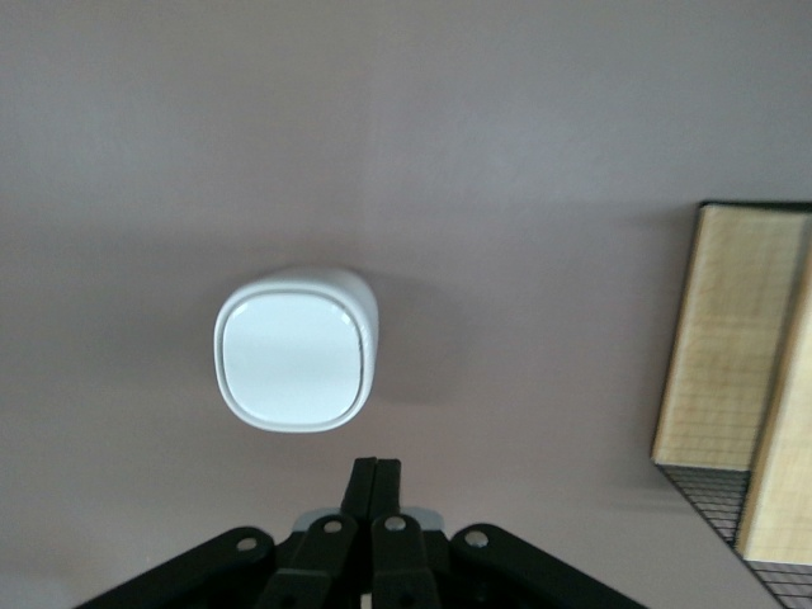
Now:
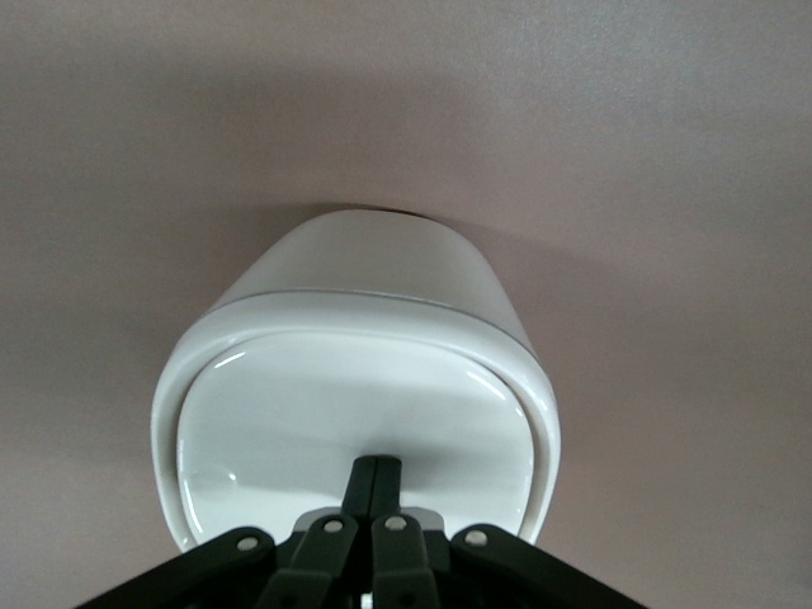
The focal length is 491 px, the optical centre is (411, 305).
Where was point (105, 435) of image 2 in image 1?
[175, 412]
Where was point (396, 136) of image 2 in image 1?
[319, 229]
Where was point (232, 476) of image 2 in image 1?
[246, 353]
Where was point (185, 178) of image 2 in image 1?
[223, 258]
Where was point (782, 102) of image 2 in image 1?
[492, 195]
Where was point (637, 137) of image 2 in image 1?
[431, 217]
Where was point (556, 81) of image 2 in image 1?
[388, 197]
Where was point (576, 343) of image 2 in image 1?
[429, 325]
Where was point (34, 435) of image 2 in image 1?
[135, 416]
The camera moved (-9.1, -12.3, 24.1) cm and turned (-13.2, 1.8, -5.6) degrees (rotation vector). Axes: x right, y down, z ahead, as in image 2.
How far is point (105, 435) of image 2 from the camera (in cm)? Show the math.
Same point in image 1: (175, 412)
Lens distortion: small
Corrected for the turn = (175, 412) rotated by (13.2, -1.8, 5.6) degrees = (156, 274)
Disparity in y = 274 - 435 = -161 px
Pixels from centre = 274 - 305 = -31 px
Depth = (focal length × move down - pixels from centre × move ahead) / disparity = (491 × (-12.3) - (-31) × 24.1) / (-161) = (-6039.3 - (-747.1)) / (-161) = -5292.2 / (-161) = 32.9 cm
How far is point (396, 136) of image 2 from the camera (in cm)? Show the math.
Same point in image 1: (319, 229)
Lens distortion: small
Corrected for the turn = (319, 229) rotated by (13.2, -1.8, 5.6) degrees = (310, 95)
Disparity in x = 310 - 396 = -86 px
Pixels from centre = 310 - 411 = -101 px
Depth = (focal length × move right - pixels from centre × move ahead) / disparity = (491 × (-9.1) - (-101) × 24.1) / (-86) = (-4468.1 - (-2434.1)) / (-86) = -2034 / (-86) = 23.7 cm
